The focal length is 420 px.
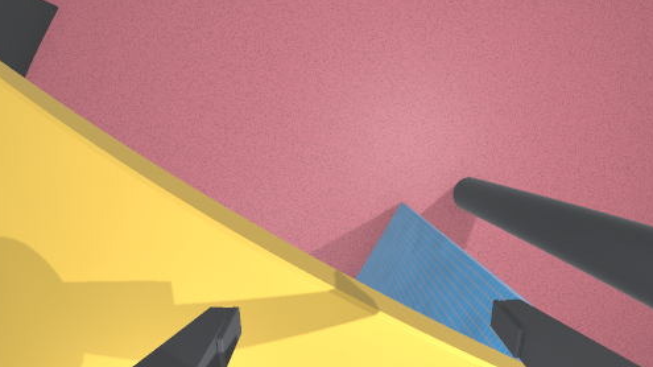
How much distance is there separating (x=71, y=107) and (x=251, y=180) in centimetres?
58.4

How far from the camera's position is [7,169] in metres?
0.15

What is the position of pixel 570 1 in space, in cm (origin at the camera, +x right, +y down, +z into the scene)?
(72.2, -54.1, 102.6)

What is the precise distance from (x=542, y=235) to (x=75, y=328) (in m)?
0.62

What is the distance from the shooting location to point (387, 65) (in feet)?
3.44

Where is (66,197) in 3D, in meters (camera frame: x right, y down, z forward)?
(-0.109, 0.006, 0.154)

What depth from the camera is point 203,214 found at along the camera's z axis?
156mm

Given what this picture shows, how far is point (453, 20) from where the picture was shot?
3.399 ft

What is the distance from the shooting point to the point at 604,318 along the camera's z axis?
1124 millimetres

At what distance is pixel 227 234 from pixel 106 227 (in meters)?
0.05

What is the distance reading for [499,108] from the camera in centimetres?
105.9

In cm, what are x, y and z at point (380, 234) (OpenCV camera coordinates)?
(14.1, 13.3, 109.2)

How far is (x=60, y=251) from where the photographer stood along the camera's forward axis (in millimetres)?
156

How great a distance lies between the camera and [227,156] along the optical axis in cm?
107.2

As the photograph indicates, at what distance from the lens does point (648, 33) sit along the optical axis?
1031 mm
